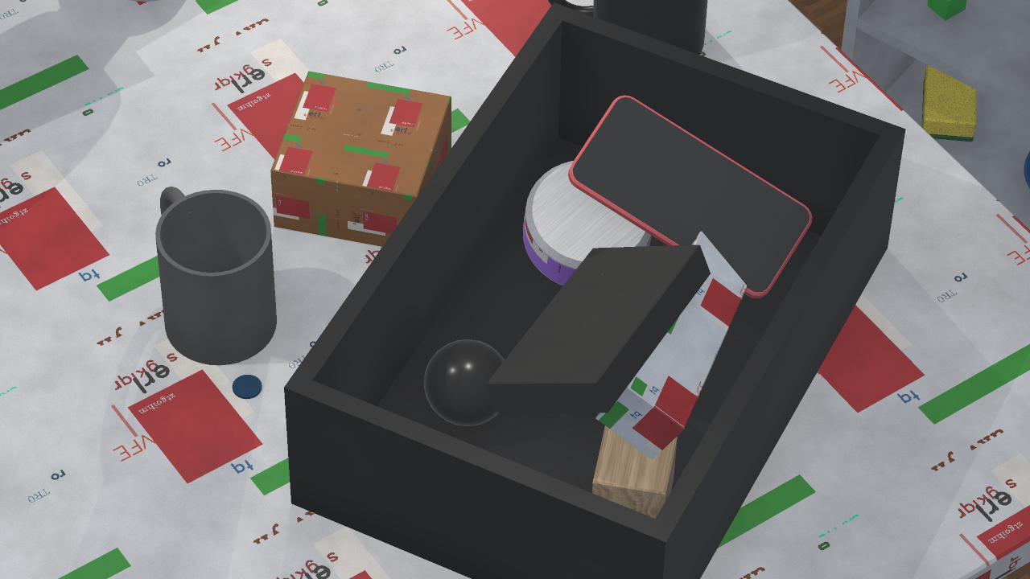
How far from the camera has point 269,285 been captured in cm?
218.1

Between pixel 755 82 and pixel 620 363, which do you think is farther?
pixel 755 82

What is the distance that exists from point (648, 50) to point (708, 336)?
237 millimetres

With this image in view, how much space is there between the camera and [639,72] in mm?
2252

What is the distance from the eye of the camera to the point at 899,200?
231.0cm

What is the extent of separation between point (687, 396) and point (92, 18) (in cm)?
61.1

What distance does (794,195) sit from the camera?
2.267 metres

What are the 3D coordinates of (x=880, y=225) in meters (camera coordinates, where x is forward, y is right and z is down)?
(2.229, 0.247, -0.043)

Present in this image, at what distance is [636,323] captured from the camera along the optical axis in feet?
6.697

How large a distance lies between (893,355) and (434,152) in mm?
342

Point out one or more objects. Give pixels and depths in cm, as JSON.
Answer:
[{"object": "phone", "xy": [689, 192], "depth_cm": 216.2}]

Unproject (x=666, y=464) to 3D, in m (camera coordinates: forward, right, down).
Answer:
(2.094, 0.096, 0.111)

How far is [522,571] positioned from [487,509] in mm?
55

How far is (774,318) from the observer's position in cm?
208.1

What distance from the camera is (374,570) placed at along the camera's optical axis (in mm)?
2098

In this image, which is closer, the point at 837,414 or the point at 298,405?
the point at 298,405

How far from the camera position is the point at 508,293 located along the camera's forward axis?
2.245 metres

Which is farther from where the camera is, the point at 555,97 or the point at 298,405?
the point at 555,97
